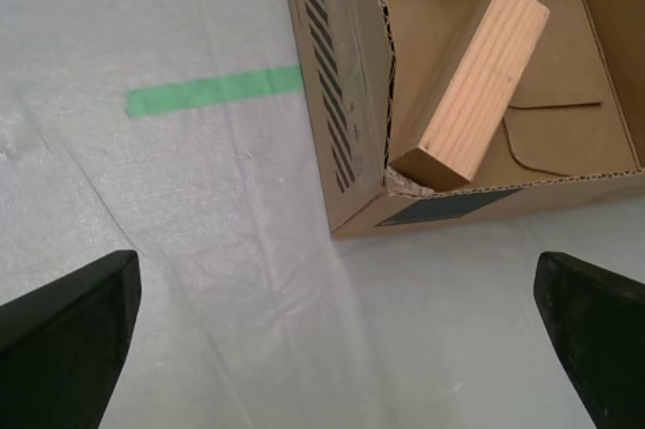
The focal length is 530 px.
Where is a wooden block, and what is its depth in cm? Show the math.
Location: (485, 64)
Opposite edges: (439, 71), (507, 102)
Apparent size = sqrt((507 - 439)**2 + (102 - 71)**2) = 75 px
True size ~ 4.3 cm
Distance = focal length * true size / apparent size = 530 * 4.3 / 75 = 30.4 cm
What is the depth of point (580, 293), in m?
0.091
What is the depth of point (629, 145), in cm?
36.9
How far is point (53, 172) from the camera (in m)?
0.309
